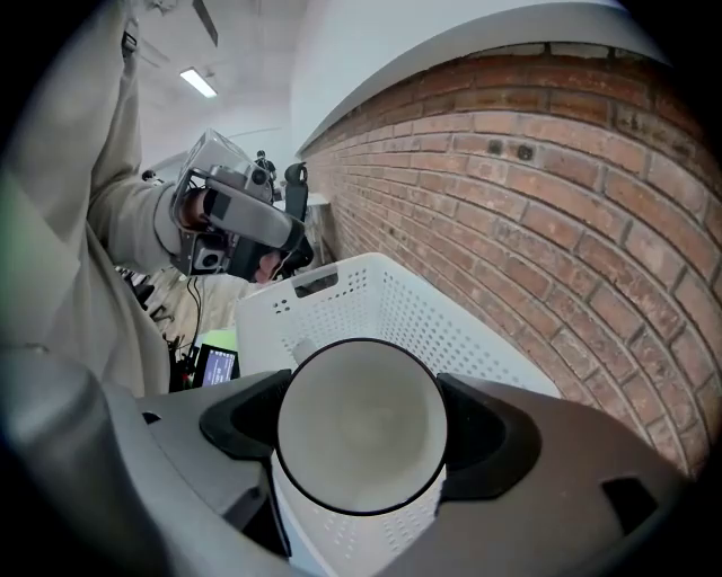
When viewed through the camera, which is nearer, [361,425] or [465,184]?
[361,425]

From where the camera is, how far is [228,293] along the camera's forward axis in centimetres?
168.5

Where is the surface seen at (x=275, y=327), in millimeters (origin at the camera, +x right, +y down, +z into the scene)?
(-139, 61, 258)

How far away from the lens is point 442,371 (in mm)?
245

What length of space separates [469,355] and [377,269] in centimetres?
20.6

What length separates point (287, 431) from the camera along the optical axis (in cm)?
7.1

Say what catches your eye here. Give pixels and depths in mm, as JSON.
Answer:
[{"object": "pale cup", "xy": [361, 424], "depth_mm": 87}, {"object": "white perforated basket", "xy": [429, 327], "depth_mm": 246}]

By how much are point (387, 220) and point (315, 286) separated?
1.904 ft

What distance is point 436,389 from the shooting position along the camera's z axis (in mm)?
81

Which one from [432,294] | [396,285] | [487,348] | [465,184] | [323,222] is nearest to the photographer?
[487,348]

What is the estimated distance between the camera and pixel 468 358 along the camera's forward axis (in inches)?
7.72

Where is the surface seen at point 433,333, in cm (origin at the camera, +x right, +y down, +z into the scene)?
(10.9, 6.5, 24.1)

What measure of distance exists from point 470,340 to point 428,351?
0.089 metres

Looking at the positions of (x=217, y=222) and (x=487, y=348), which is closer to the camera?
(x=217, y=222)

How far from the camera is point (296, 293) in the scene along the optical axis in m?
0.260

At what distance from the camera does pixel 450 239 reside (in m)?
0.443

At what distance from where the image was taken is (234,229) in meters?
0.101

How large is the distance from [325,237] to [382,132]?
69.22 inches
